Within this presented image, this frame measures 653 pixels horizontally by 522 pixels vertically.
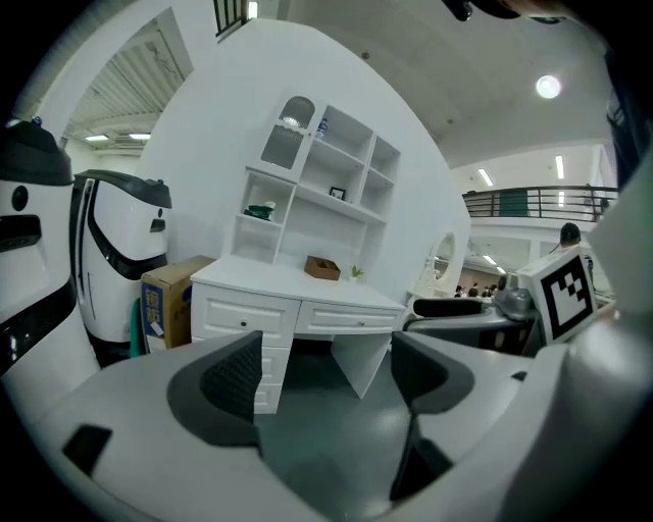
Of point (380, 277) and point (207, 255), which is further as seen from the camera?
point (380, 277)

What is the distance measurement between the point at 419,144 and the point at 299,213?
5.363 ft

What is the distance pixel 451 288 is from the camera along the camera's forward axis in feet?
6.37

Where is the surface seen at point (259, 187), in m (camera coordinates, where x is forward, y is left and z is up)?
(0.934, 0.464, 0.499)

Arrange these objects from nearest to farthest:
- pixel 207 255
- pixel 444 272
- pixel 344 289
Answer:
1. pixel 344 289
2. pixel 207 255
3. pixel 444 272

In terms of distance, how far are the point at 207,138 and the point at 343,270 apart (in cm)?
153.8

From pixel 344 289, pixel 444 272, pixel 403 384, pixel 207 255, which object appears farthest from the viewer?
pixel 444 272

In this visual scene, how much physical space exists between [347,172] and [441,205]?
1.37 m

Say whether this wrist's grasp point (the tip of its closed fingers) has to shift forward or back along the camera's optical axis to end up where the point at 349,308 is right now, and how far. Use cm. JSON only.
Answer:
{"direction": "forward", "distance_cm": 53.8}

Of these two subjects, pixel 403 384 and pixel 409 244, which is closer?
pixel 403 384

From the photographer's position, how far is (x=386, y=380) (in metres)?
1.10

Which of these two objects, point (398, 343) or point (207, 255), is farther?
point (207, 255)

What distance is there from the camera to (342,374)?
1094 millimetres

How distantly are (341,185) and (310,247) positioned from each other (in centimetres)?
55.1

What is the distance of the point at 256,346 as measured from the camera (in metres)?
0.07

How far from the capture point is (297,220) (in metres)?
1.10

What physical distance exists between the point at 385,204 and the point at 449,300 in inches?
42.77

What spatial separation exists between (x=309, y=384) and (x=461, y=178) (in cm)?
561.7

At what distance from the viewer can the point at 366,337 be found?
994 millimetres

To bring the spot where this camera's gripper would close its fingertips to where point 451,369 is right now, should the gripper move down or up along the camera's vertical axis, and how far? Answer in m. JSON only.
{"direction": "up", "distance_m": 0.016}

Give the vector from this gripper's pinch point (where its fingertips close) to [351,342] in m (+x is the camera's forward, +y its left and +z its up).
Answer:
(1.016, -0.174, -0.590)

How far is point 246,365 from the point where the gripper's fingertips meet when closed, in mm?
68

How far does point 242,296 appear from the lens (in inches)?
18.64

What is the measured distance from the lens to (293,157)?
75.7cm

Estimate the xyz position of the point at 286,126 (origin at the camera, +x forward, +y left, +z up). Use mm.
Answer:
(702, 242, 768)

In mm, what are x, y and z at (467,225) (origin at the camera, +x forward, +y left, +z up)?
(1963, -2256, 567)

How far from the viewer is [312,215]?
1131mm
